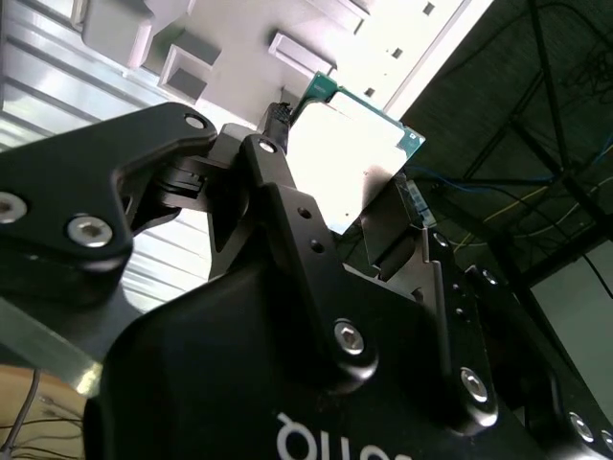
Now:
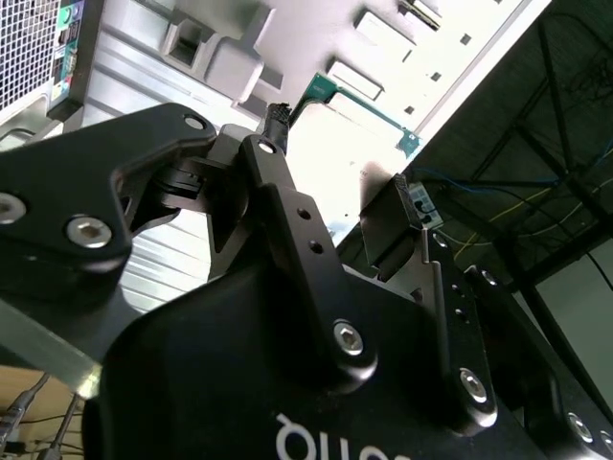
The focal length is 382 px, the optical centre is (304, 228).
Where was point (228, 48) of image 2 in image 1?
out of view
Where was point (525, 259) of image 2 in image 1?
[521, 260]
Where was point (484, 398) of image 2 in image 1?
on the gripper
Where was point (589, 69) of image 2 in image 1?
[587, 62]
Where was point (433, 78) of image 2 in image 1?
[394, 55]
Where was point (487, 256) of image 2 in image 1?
[481, 257]
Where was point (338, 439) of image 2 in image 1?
on the gripper
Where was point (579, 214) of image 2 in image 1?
[577, 214]
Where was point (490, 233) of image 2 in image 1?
[485, 233]
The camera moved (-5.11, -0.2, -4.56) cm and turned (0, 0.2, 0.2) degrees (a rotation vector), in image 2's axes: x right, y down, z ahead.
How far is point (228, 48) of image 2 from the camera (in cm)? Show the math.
Match in image 1: out of view, so can't triangulate
Estimated depth ≈ 22.0 cm
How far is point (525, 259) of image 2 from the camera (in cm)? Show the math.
Match in image 1: (521, 260)
Lens distortion: small
Corrected for the turn = (521, 260) rotated by (0, -0.2, -0.2) degrees = (519, 259)
Shift in x = 519 - 525 = -6 px, too small to triangulate
Estimated depth ≈ 163.9 cm
